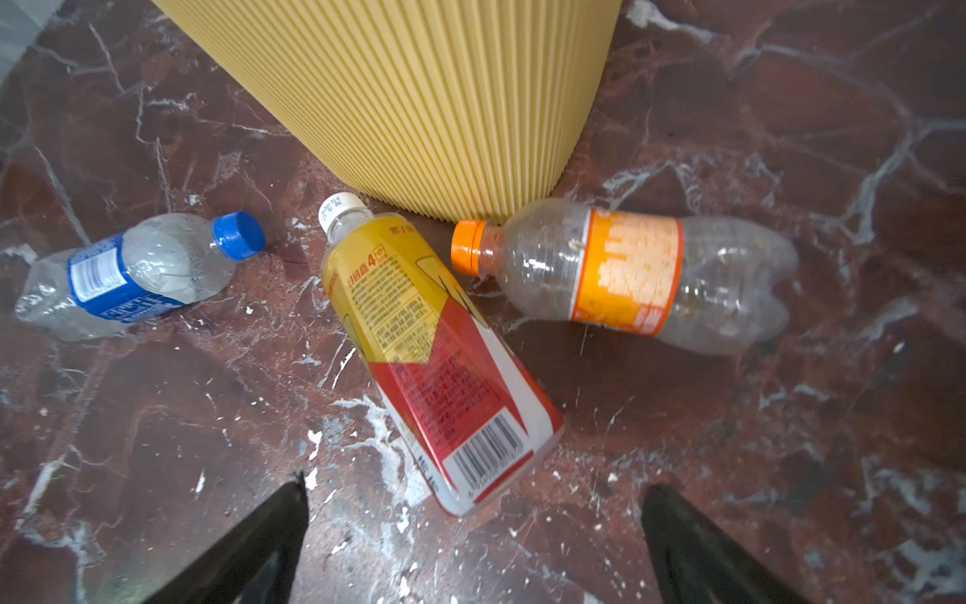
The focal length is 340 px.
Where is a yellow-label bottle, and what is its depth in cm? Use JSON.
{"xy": [478, 420], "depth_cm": 14.5}
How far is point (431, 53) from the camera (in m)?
0.108
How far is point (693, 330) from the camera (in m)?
0.157
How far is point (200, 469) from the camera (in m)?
0.233
